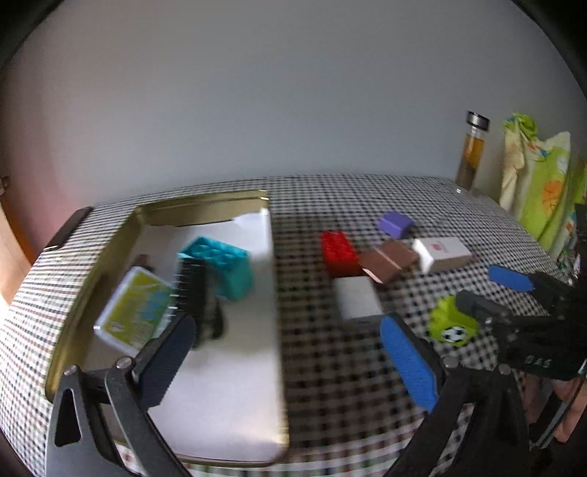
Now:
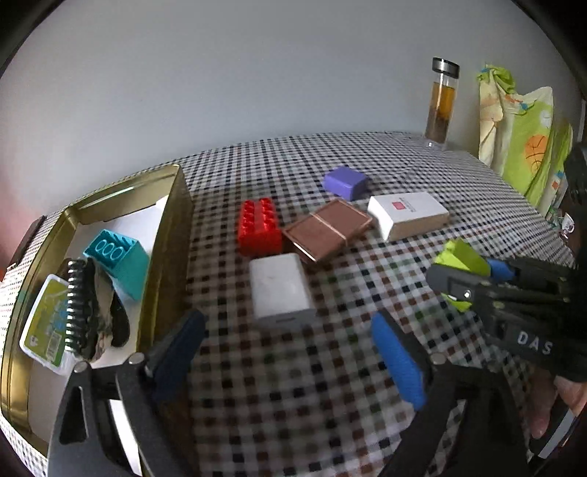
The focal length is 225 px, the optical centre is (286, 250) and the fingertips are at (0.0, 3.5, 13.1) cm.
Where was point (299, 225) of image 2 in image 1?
[366, 256]
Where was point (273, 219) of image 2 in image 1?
[352, 250]
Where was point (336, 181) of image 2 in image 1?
[389, 223]
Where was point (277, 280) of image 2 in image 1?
[358, 294]
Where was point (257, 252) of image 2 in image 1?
[340, 272]
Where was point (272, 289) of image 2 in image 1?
[355, 300]
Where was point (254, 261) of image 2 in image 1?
[338, 279]
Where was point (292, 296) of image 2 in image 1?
[369, 305]
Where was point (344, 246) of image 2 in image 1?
[398, 274]
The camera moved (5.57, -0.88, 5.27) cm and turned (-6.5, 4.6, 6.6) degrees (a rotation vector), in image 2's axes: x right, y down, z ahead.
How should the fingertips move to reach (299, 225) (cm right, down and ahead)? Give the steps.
In image 1: (366, 256)
Lens distortion: too large to triangulate
Depth by eye: about 18.1 cm
Right of the camera = (x - centre x) * depth / focal length = (299 - 286) * 18.1 / 225 = 1.0 cm
Down from the camera = (y - centre y) * depth / focal length = (225 - 250) * 18.1 / 225 = -2.0 cm
Offset = (right, down, depth) - fingertips = (1.0, -2.0, 18.1) - (0.0, 3.5, 13.1) = (1.0, -5.5, 5.0) cm
If I closed now, would that point be between the fingertips? no
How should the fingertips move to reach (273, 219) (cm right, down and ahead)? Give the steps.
In image 1: (352, 250)
Lens distortion: small
With the camera's turn undone = (352, 250) rotated by (6.5, -4.6, -6.6) degrees = (331, 218)
Parallax in x = 331 - 273 = 58 px
Pixels from centre = 331 - 286 = 45 px
Depth = (focal length * move right - pixels from centre * move ahead) / parallax = (225 * 5.57 - 45 * 5.27) / 58 = (1253.25 - 237.15) / 58 = 1016.1 / 58 = 17.5 cm
Right of the camera = (x - centre x) * depth / focal length = (273 - 286) * 17.5 / 225 = -1.0 cm
Down from the camera = (y - centre y) * depth / focal length = (219 - 250) * 17.5 / 225 = -2.4 cm
Offset = (right, down, depth) - fingertips = (-1.0, -2.4, 17.5) - (0.0, 3.5, 13.1) = (-1.0, -5.9, 4.4) cm
If I closed now, would that point be between the fingertips? no
